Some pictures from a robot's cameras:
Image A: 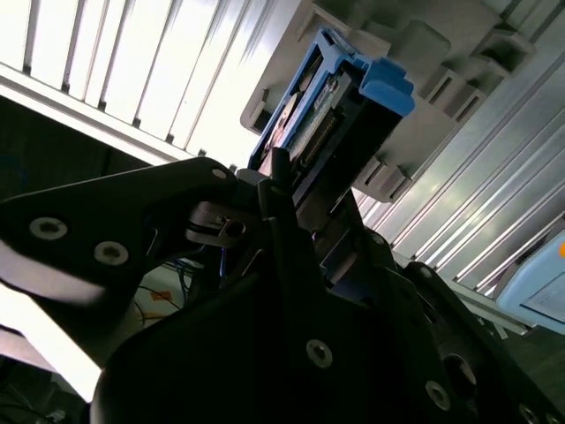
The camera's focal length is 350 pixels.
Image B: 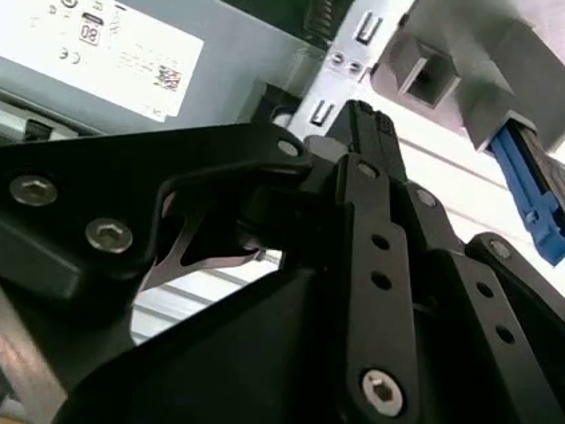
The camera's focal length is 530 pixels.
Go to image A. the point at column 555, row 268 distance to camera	439 mm
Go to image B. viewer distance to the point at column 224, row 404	65 mm
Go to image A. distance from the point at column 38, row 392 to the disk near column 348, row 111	2581 mm
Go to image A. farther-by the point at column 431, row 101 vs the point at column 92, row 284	280 mm
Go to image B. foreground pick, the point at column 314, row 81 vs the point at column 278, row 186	the point at column 278, row 186
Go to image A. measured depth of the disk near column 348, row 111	129 mm
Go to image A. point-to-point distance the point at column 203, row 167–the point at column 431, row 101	307 mm
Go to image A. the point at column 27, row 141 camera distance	1274 mm
